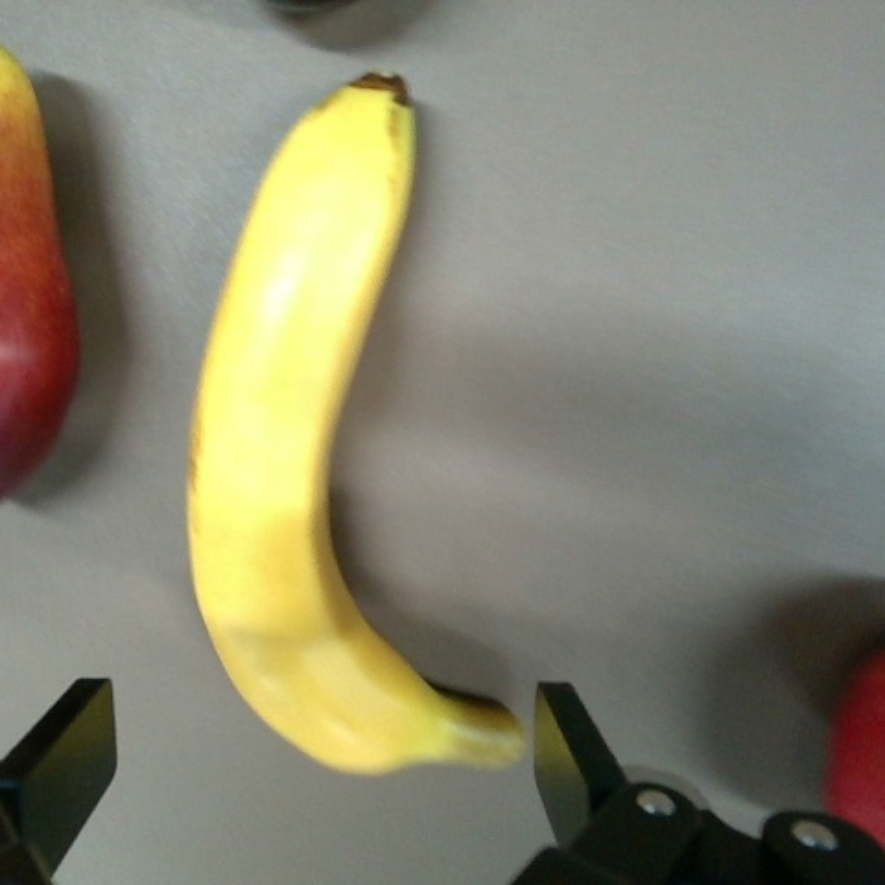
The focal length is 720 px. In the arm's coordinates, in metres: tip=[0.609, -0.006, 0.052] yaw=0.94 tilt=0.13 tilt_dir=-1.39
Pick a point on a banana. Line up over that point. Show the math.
Banana: at (303, 655)
Going straight down, the gripper lands at: (340, 662)
Error right in the picture ≈ -0.010 m
Error up in the picture ≈ 0.003 m
Picture right, in the arm's axes = (cos(yaw), sin(yaw)) = (cos(0.94), sin(0.94)) = (0.590, 0.808)
Picture up, in the arm's axes = (-sin(yaw), cos(yaw)) = (-0.808, 0.590)
Move = error right × picture right + error up × picture up = -0.010 × (0.590, 0.808) + 0.003 × (-0.808, 0.590) = (-0.008, -0.006) m
New position = tip + move = (0.609, -0.006) + (-0.008, -0.006) = (0.601, -0.012) m
Length of the move = √((-0.008)² + (-0.006)²) = 0.010 m
Lined up already (within 0.02 m)? 0.010 < 0.02, so yes
